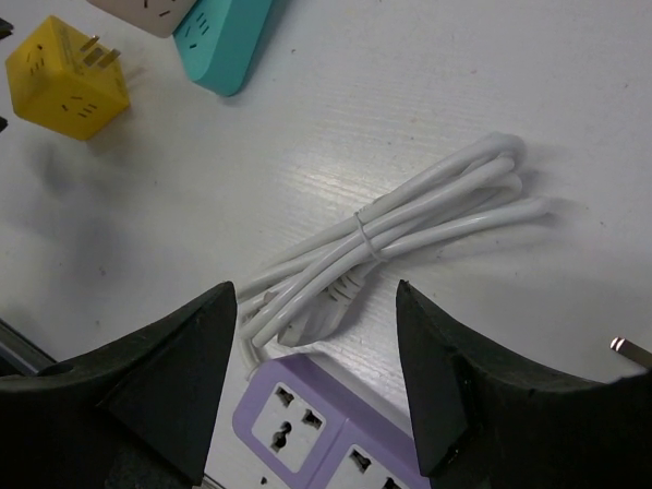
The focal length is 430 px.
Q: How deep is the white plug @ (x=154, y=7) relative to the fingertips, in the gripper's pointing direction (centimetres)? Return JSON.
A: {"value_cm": 21.0}
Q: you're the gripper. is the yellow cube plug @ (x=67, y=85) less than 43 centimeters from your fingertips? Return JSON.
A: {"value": true}
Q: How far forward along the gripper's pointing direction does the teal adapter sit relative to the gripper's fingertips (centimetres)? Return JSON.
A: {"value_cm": 19.6}
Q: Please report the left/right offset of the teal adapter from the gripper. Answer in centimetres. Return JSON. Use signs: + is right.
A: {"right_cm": -6.8}
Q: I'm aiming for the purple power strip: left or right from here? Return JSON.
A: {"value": "right"}
